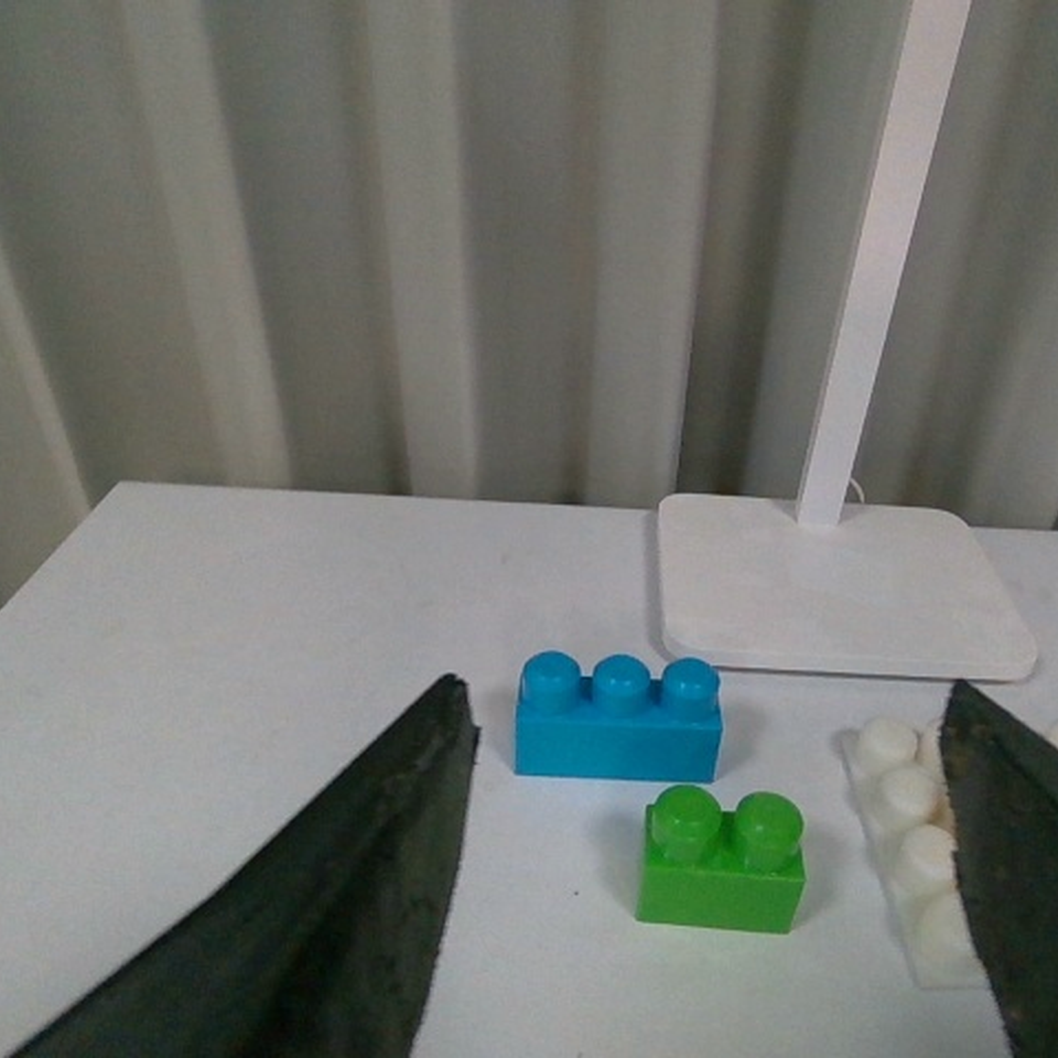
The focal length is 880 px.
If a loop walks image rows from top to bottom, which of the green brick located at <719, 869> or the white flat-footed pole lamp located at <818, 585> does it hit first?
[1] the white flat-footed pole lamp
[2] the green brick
[1]
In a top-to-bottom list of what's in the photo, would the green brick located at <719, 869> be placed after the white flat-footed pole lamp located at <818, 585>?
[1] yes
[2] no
[1]
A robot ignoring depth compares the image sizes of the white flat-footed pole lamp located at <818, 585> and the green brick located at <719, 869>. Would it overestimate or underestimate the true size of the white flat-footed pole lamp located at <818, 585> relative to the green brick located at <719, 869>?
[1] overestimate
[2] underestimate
[2]
